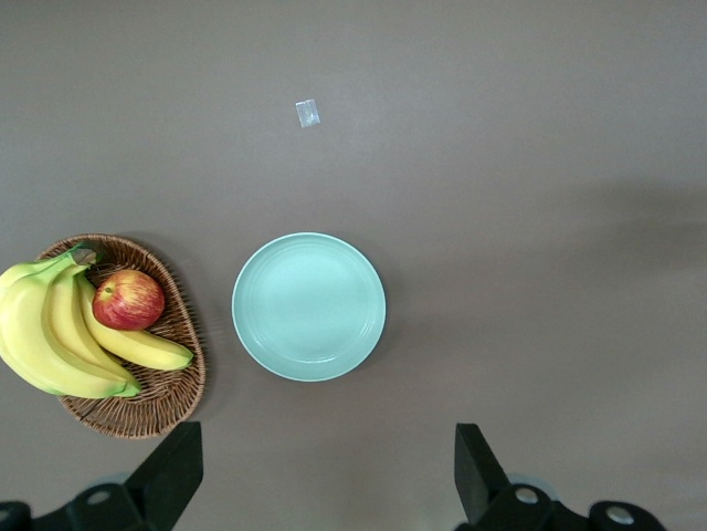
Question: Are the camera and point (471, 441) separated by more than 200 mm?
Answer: No

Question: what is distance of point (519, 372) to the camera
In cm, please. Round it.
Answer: About 60 cm

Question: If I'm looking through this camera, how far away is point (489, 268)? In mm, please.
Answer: About 568 mm

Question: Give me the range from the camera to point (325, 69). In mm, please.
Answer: About 520 mm

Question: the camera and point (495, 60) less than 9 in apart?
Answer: No

